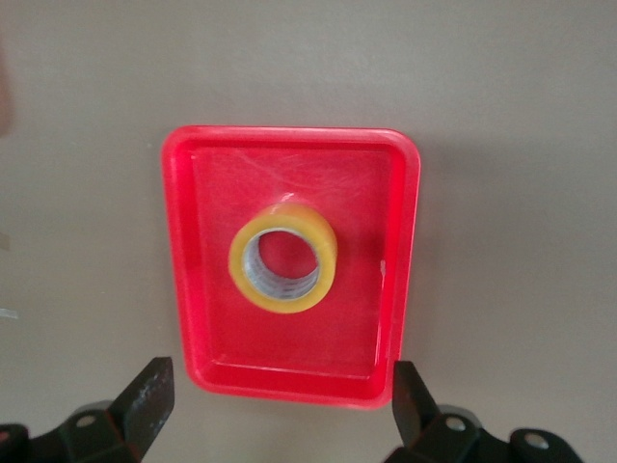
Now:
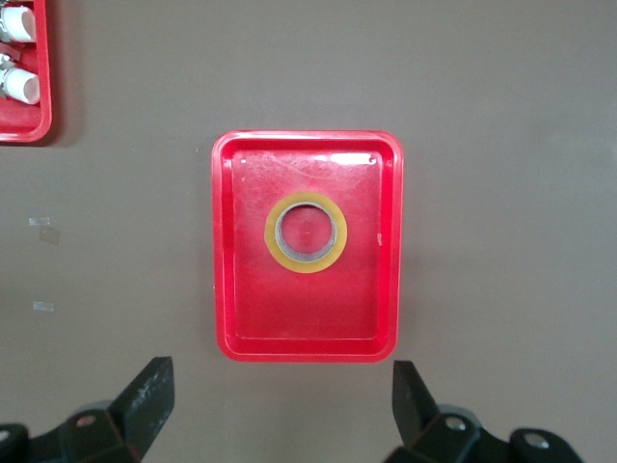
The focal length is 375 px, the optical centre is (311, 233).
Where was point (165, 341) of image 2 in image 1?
[135, 359]
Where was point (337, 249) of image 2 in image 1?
[322, 287]
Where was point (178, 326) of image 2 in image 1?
[148, 345]
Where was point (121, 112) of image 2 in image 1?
[53, 94]
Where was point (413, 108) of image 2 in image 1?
[442, 90]
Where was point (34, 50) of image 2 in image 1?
out of view
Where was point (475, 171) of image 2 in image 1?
[527, 184]
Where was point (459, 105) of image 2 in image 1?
[514, 86]
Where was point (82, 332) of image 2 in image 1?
[49, 342]
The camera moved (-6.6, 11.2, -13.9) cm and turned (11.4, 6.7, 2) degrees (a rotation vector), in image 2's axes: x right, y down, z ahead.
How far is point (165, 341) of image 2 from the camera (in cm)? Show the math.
Same point in image 1: (135, 359)
Lens distortion: small
Corrected for the turn = (135, 359) rotated by (-11.4, -6.7, -2) degrees = (63, 470)
Parallax in y = 470 - 341 = 129 px
Pixels from centre = 470 - 233 = 237 px
Depth = (focal length * move down - pixels from centre * move ahead) / parallax = (375 * 11.2 - 237 * (-13.9)) / 129 = (4200 - (-3294.3)) / 129 = 7494.3 / 129 = 58.1 cm
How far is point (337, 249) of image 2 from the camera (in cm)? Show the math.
Same point in image 1: (322, 287)
Lens distortion: small
Corrected for the turn = (322, 287) rotated by (-11.4, -6.7, -2) degrees = (281, 367)
Parallax in y = 367 - 249 = 118 px
Pixels from centre = 367 - 233 = 134 px
Depth = (focal length * move down - pixels from centre * move ahead) / parallax = (375 * 11.2 - 134 * (-13.9)) / 118 = (4200 - (-1862.6)) / 118 = 6062.6 / 118 = 51.4 cm
